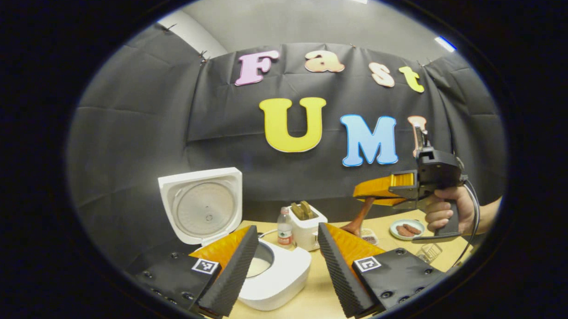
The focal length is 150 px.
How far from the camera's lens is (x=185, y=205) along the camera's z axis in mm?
302

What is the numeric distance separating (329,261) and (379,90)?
1013mm

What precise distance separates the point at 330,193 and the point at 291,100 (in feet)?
2.088

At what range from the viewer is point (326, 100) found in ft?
2.468

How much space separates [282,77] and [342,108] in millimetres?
417

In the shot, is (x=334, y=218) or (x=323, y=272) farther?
(x=334, y=218)

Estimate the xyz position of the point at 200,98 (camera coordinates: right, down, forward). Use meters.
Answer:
(-0.570, -0.474, 0.809)

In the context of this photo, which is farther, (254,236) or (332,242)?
(254,236)

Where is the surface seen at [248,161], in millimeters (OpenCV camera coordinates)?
(-197, 12, 800)

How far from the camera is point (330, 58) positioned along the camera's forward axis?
0.722 meters

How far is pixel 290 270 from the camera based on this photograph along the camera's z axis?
0.246m

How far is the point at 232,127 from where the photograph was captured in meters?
0.800

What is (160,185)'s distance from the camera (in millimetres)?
233

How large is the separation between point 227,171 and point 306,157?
471mm

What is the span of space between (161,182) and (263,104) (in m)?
0.689

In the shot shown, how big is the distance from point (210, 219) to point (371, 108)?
98.1 centimetres

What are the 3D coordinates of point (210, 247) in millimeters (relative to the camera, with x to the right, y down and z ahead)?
(-60, 80, 88)

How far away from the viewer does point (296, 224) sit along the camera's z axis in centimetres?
54.7

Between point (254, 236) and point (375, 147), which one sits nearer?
point (254, 236)

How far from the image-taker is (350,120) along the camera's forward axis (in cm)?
74.2

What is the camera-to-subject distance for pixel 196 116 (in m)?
0.808

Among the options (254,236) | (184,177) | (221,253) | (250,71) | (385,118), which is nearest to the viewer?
(221,253)

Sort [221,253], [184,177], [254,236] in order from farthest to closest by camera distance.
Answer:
[184,177]
[254,236]
[221,253]
